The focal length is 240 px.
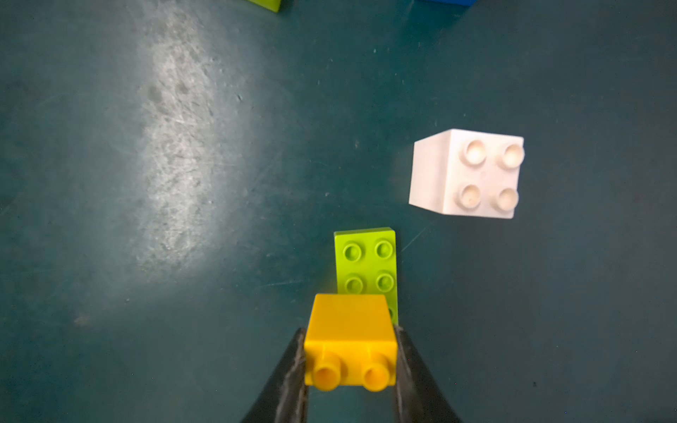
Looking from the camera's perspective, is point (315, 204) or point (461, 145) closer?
point (461, 145)

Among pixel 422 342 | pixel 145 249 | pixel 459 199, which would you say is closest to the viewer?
pixel 459 199

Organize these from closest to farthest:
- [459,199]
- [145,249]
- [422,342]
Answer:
[459,199]
[145,249]
[422,342]

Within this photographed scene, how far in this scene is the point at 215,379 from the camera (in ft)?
0.433

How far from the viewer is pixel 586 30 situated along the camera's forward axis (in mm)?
148

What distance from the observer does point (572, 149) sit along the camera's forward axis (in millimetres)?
154

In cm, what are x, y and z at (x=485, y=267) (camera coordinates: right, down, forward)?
(9.2, 3.4, 15.1)

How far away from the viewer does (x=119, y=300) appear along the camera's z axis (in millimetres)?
121

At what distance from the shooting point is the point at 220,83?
119mm

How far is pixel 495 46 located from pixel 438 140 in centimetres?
8.2

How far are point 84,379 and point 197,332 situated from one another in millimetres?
59

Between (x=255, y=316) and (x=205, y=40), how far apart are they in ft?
0.444

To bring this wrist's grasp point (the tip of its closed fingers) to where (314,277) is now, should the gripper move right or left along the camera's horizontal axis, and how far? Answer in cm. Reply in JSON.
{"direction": "left", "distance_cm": 2.0}

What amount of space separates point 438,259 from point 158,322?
160 millimetres

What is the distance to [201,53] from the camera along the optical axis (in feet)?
0.384

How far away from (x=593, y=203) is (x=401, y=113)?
0.147 meters

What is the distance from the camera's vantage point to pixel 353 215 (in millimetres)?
135

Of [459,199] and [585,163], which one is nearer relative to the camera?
[459,199]

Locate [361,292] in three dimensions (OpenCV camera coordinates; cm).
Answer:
(1.1, 4.0, 12.3)

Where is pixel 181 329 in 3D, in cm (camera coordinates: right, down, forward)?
(-8.5, 6.0, 12.7)

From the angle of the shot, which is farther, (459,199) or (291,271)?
(291,271)

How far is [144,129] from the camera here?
11.6 cm

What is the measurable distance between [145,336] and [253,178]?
0.316 ft

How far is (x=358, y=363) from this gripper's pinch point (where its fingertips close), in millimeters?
14

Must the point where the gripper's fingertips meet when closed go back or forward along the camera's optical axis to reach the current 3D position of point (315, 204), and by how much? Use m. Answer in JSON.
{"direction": "forward", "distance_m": 0.037}

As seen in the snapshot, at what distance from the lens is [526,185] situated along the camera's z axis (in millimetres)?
151

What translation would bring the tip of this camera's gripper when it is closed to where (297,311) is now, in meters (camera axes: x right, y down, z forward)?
(-0.030, 0.003, 0.041)
